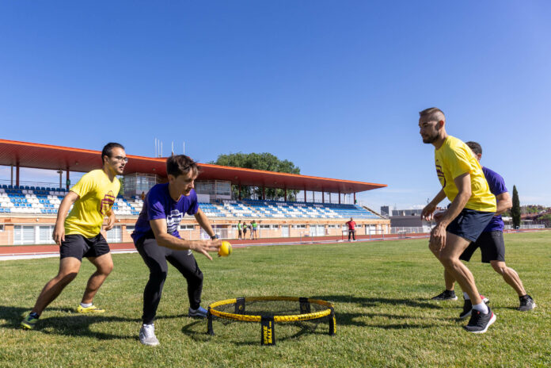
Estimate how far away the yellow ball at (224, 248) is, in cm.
353.1
